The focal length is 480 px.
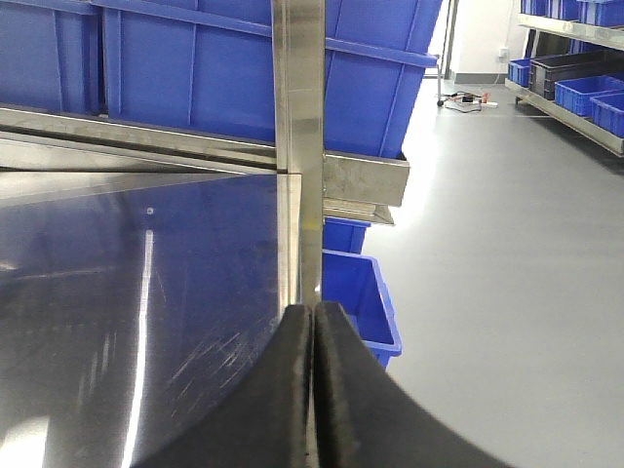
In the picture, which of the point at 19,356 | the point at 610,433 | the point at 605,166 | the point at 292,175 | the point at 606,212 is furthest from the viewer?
the point at 605,166

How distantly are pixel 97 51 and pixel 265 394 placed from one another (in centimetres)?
73.7

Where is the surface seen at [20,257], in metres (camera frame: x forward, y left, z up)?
(0.442, 0.264, -0.036)

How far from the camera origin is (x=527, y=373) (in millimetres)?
1402

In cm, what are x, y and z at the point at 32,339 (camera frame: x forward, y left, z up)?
(34.5, 19.8, -8.6)

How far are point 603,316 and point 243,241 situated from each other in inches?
63.22

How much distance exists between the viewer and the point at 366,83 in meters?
0.695

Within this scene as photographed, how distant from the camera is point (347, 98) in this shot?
0.705 m

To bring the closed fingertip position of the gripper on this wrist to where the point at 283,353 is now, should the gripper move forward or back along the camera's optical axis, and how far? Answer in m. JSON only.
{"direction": "back", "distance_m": 0.029}

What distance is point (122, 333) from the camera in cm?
35.1

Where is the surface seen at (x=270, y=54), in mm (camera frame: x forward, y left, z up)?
(670, 57, 228)

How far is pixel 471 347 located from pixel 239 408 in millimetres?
1564

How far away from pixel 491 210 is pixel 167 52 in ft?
6.626

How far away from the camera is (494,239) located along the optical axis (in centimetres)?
212.0

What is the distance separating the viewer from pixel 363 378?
83 millimetres

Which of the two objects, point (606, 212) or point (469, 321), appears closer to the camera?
point (469, 321)

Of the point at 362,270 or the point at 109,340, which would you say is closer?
the point at 109,340

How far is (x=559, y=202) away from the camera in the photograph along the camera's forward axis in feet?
8.050

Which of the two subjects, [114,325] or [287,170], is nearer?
[114,325]

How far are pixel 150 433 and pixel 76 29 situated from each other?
58.2cm

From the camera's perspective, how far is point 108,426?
279 millimetres

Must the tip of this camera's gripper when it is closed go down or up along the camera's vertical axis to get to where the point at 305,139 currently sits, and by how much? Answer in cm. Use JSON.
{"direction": "up", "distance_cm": 13.4}

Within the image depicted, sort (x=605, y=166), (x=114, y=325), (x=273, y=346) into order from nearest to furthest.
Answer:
1. (x=273, y=346)
2. (x=114, y=325)
3. (x=605, y=166)

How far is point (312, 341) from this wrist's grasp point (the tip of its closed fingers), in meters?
0.019

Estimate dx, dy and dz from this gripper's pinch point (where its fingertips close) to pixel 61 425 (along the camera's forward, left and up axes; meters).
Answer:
(0.159, 0.143, -0.089)

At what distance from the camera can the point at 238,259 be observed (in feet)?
1.460

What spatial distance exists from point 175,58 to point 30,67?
0.203 meters
